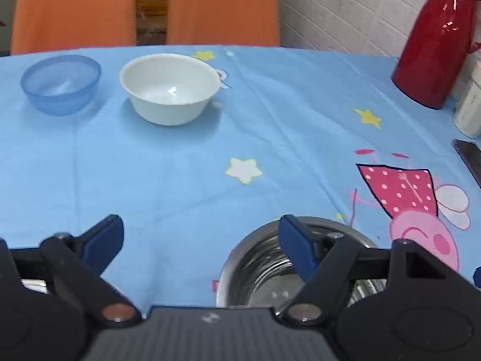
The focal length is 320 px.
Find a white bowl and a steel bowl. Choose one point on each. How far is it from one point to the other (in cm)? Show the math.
White bowl: at (169, 89), depth ≈ 40.4 cm
Steel bowl: at (258, 277), depth ≈ 21.6 cm
Offset in the image plane ≈ 19.1 cm
Depth offset = 40.4 − 21.6 = 18.8 cm
Straight-line distance = √(offset in the image plane² + depth offset²) = √(19.1² + 18.8²) = 26.8 cm
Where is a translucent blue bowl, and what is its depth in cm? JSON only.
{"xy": [58, 85], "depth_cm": 37.9}
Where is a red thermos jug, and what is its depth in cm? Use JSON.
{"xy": [440, 41], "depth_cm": 46.4}
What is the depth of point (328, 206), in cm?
30.5
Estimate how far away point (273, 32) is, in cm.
99.8
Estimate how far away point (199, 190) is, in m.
0.299
